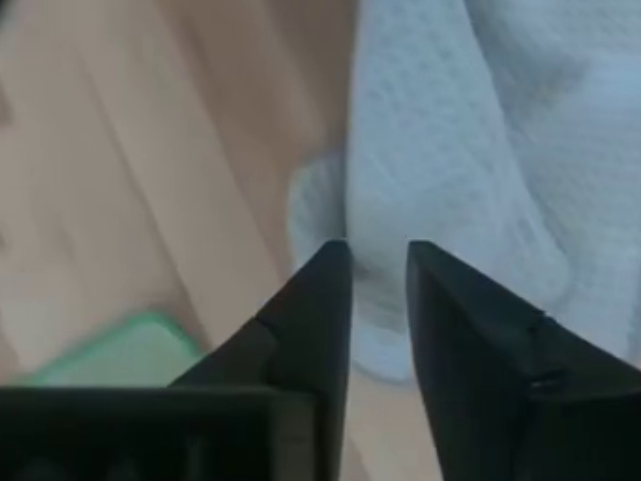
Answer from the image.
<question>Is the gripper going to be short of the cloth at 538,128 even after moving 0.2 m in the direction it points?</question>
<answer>No</answer>
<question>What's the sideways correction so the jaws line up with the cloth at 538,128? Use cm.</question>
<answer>Right by 8.0 cm</answer>
